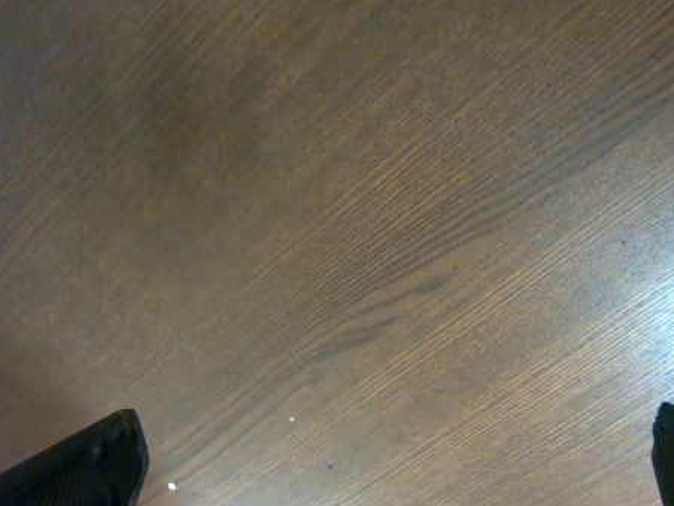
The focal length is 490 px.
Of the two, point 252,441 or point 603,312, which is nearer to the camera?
point 603,312

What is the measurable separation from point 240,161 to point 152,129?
54mm

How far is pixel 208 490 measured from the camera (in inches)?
12.82

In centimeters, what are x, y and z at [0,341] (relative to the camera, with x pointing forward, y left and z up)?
(33.6, 21.6, -5.7)

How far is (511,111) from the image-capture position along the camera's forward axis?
0.800ft

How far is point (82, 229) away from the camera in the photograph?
308mm

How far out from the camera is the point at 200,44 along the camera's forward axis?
10.68 inches

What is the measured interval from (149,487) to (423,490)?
243 mm

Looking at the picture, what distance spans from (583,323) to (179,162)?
0.793ft

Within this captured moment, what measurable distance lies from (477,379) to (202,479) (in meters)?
0.190

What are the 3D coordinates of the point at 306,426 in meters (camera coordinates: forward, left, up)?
(0.302, 0.018, -0.106)

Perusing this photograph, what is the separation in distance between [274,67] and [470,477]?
0.852 ft

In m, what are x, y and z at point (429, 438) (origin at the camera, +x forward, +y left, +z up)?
(0.287, -0.055, -0.110)

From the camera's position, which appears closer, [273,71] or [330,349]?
[273,71]

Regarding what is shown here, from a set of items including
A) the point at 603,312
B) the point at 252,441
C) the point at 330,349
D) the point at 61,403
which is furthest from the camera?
the point at 61,403

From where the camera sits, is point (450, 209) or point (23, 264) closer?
point (450, 209)

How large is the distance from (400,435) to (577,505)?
112 mm

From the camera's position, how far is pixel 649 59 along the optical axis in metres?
0.226

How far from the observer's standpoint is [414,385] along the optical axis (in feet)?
0.927

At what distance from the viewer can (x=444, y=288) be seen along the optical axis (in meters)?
0.268

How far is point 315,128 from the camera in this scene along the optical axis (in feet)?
0.874

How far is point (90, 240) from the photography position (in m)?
0.308

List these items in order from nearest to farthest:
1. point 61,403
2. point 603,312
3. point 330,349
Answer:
point 603,312
point 330,349
point 61,403
